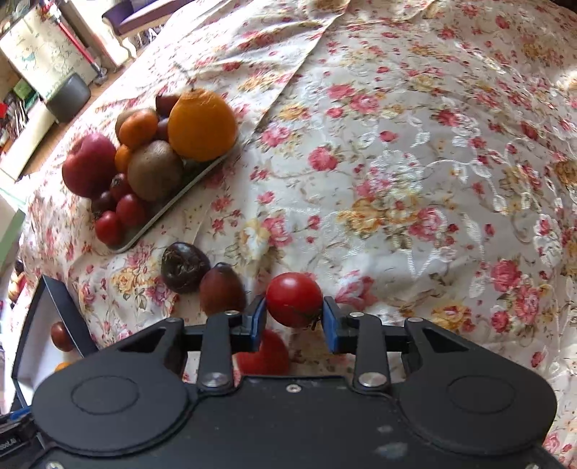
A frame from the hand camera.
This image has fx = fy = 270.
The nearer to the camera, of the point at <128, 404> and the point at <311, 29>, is the point at <128, 404>.
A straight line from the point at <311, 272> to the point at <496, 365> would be 13.4 cm long.
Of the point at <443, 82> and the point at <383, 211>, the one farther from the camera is the point at <443, 82>.
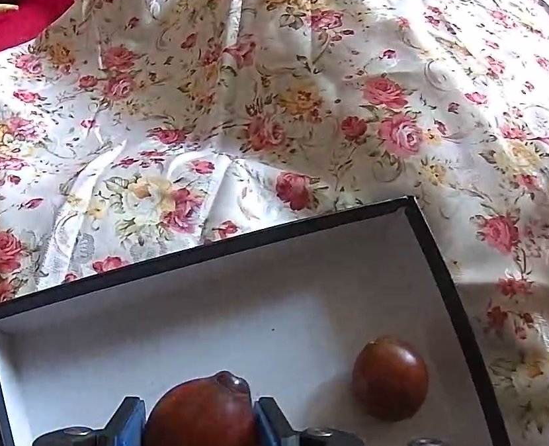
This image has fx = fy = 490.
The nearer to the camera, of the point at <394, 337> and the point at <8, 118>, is the point at <394, 337>.
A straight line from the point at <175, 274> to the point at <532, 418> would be 19.2 cm long.
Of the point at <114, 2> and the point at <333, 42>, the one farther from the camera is the point at <114, 2>.
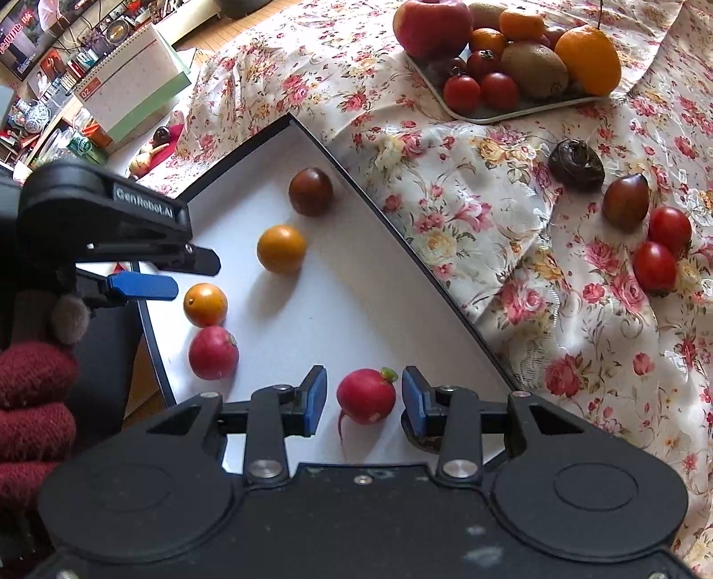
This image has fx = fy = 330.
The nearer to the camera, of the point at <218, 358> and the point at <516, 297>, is the point at <516, 297>.
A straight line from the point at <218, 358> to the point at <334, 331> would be 8.9 cm long.
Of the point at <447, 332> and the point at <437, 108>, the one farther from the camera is the point at <437, 108>.
